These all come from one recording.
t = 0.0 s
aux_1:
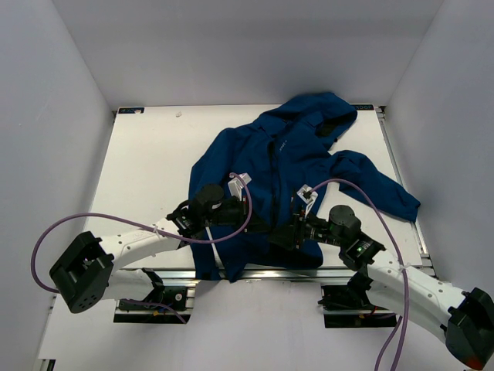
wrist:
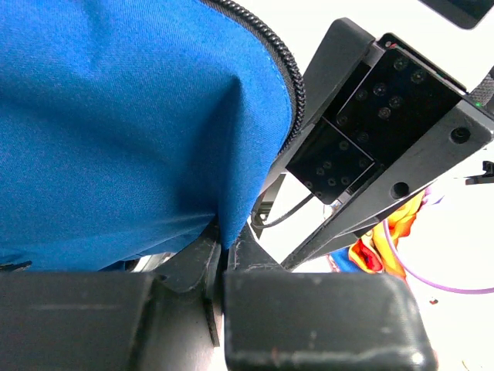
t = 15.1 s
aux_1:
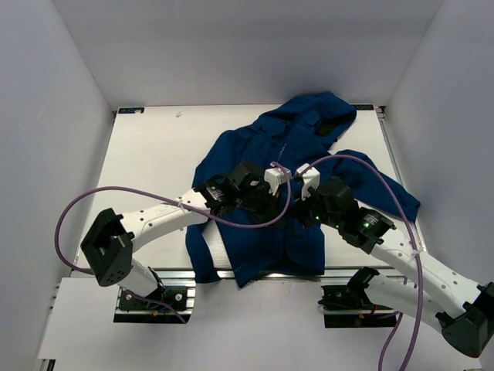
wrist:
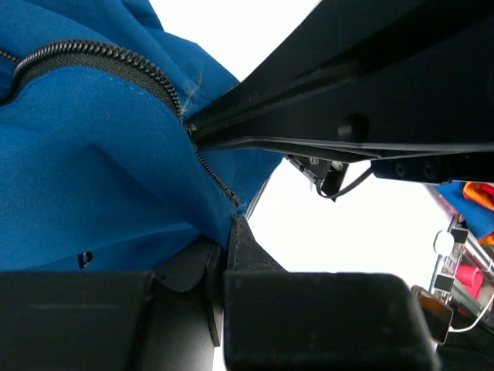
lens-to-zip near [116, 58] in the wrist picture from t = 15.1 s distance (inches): 3.4
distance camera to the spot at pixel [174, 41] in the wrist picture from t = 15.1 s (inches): 10.9
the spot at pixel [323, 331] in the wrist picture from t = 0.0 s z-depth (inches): 1.2
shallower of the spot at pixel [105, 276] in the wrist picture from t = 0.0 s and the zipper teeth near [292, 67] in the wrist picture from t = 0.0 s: spot at pixel [105, 276] in the wrist picture from t = 0.0 s
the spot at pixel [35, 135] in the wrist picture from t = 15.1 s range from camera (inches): 3.7
